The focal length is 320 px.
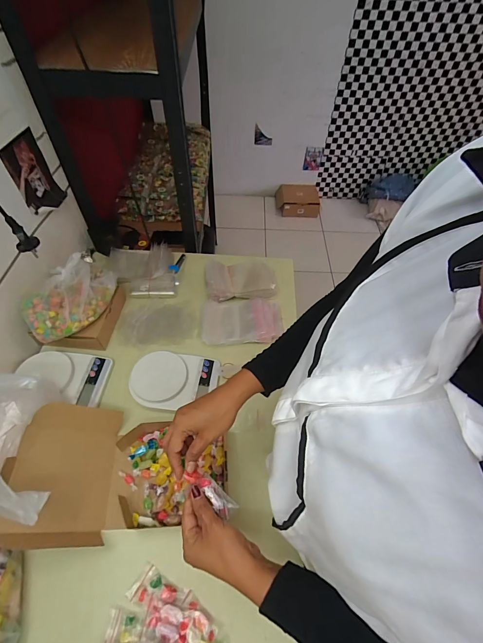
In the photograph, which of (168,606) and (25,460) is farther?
(25,460)

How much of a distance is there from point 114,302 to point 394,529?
0.694m

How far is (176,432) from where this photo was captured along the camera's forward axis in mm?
422

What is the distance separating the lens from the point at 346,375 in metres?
0.267

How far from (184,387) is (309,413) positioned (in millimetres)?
405

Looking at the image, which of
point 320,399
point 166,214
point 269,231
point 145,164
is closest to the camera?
point 320,399

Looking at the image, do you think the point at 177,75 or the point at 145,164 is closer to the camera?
the point at 177,75

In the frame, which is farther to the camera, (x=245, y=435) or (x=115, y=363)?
(x=115, y=363)

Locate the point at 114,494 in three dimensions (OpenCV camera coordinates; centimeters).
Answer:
(-22.6, 30.7, 56.0)

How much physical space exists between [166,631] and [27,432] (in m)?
0.365

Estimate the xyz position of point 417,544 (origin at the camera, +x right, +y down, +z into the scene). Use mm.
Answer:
(107, 136, 193)

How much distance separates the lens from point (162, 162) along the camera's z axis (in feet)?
4.224

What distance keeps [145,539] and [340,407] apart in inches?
18.14

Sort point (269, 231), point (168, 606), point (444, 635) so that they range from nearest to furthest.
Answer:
point (444, 635)
point (168, 606)
point (269, 231)

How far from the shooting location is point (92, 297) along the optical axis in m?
0.705

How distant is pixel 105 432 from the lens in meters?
0.595

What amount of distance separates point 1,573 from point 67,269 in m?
0.536

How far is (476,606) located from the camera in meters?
0.169

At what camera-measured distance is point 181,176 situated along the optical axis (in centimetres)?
80.7

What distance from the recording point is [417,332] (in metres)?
0.228

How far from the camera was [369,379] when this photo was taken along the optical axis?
24.9 centimetres

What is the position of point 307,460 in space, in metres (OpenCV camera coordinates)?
(0.060, 0.127, 0.287)

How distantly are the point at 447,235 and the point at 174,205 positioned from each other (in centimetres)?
104.2
